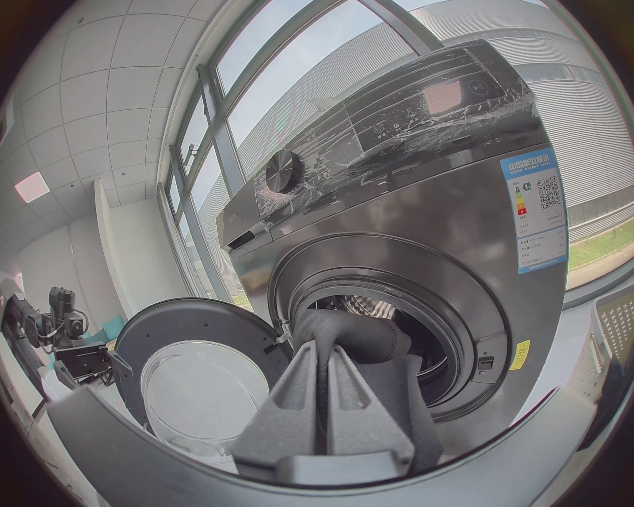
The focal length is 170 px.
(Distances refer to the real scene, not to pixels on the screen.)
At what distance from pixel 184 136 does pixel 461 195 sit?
10.374 ft

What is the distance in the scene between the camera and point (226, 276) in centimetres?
208.8

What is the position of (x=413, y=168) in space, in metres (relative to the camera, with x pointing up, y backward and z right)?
(0.079, -0.136, 0.089)

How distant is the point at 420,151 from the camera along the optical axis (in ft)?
0.410

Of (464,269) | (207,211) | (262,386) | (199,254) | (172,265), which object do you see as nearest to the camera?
(464,269)

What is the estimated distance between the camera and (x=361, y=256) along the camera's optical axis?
0.681 ft

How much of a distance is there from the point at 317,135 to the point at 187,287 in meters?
3.748

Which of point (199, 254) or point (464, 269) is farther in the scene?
point (199, 254)

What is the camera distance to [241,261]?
0.377 metres

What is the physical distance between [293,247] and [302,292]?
0.282 feet

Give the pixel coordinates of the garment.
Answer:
(358, 344)

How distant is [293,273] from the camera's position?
11.45 inches

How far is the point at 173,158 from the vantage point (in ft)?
6.796

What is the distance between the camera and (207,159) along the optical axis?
1605 millimetres

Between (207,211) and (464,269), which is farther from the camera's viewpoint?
(207,211)

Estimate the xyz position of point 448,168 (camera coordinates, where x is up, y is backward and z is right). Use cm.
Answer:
(7.5, -11.9, 11.7)

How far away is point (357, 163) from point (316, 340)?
16.1 cm

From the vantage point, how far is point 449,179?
123 mm
